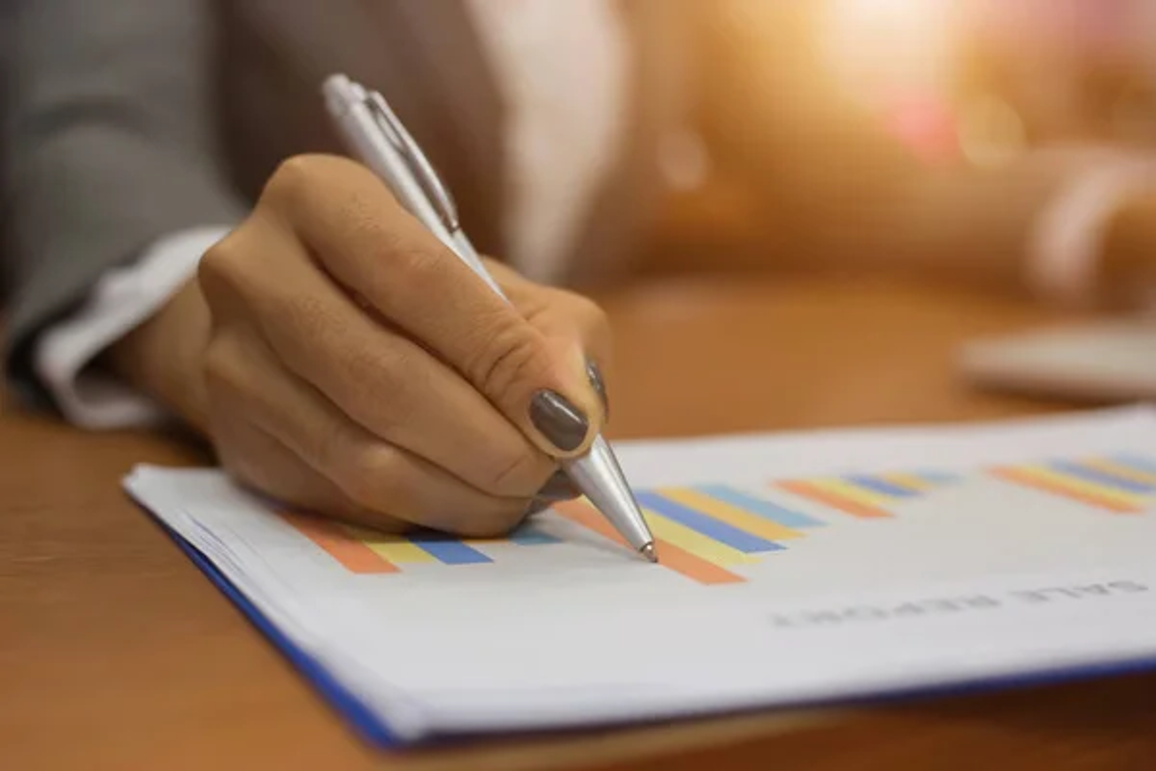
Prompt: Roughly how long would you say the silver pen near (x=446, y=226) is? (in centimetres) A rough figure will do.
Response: Around 13 cm, longest side.

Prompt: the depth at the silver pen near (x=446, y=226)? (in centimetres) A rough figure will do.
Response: I'd say 48 cm.

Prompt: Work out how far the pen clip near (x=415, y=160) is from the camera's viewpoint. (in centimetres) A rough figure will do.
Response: Depth: 49 cm.

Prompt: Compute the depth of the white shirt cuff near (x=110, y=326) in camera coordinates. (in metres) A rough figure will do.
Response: About 0.59 m from the camera.

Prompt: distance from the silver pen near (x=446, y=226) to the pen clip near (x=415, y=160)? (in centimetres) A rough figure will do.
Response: 2 cm

